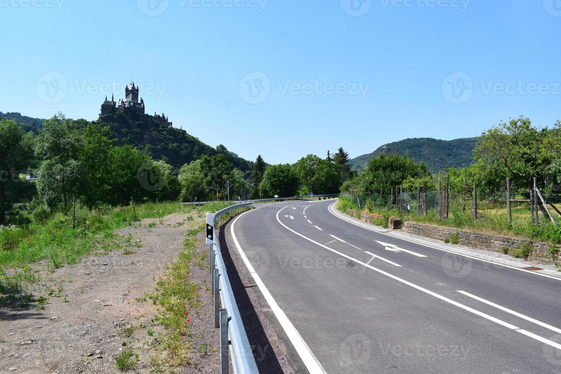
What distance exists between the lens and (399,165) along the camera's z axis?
35969 millimetres

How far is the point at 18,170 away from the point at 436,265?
149 feet

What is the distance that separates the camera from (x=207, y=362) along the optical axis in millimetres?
4258

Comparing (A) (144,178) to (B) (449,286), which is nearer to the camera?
(B) (449,286)

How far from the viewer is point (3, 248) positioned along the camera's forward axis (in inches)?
579

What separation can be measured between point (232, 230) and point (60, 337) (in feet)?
52.7

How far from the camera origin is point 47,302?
6.71 m

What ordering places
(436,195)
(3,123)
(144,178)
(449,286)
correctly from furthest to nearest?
1. (144,178)
2. (3,123)
3. (436,195)
4. (449,286)

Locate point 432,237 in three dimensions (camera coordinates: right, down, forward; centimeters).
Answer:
(717, 236, 1708)

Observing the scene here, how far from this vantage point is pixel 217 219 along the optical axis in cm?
2270

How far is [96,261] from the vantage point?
35.8ft

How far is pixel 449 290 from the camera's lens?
311 inches

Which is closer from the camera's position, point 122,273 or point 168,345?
point 168,345

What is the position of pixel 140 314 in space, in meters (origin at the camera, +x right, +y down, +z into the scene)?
(-2.35, 2.14, 6.09)

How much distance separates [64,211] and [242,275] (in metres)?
37.2

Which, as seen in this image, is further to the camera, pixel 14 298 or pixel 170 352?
pixel 14 298

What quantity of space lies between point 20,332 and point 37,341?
0.59m

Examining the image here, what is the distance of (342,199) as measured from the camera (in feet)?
182

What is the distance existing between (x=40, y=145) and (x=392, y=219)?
40.3 metres

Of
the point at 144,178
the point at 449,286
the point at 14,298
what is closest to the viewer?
the point at 14,298

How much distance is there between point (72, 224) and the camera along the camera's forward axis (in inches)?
845

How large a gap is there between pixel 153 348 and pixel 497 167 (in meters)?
36.1

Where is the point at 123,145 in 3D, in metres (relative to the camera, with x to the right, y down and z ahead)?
(-31.25, -8.24, 72.25)
